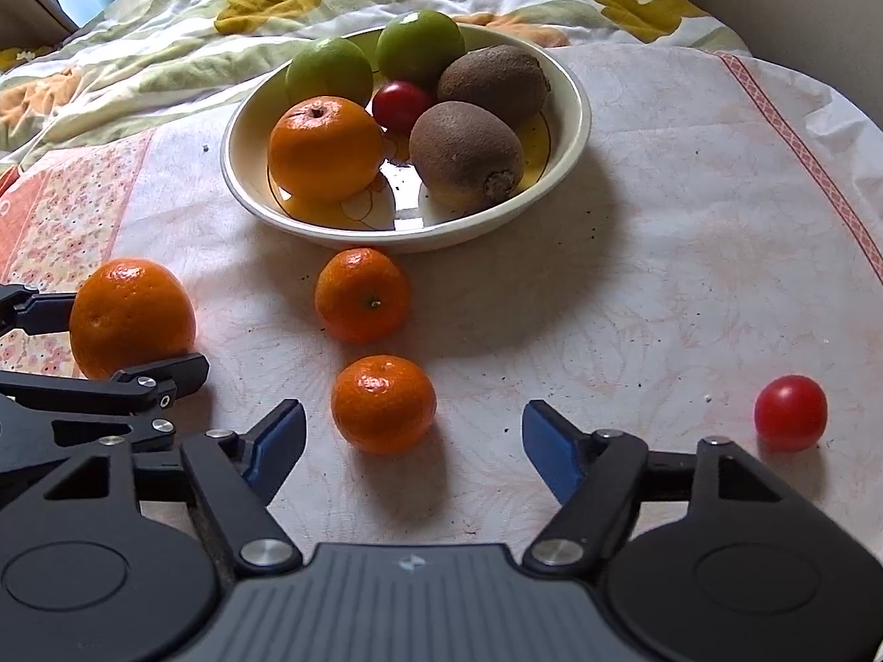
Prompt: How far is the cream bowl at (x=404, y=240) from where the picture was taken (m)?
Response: It's about 0.195 meters away.

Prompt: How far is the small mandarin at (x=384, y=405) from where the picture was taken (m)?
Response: It's about 0.164 meters away.

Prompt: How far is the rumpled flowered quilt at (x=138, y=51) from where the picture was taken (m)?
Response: It's about 0.820 meters away.

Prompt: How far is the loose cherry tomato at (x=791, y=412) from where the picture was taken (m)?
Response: It's about 0.142 meters away.

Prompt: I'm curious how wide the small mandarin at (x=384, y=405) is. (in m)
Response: roughly 0.037 meters

